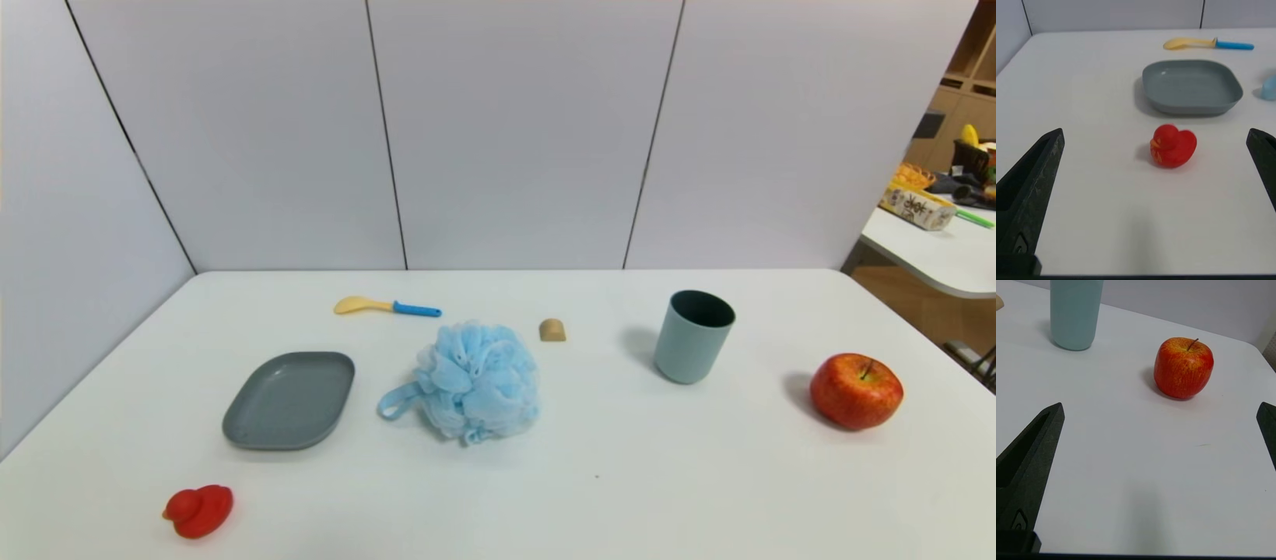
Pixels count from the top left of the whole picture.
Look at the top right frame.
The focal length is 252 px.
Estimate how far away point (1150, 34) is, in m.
0.567
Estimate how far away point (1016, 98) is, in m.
0.377
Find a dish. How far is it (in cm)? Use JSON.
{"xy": [1191, 86], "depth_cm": 38.0}
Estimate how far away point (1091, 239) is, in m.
0.207
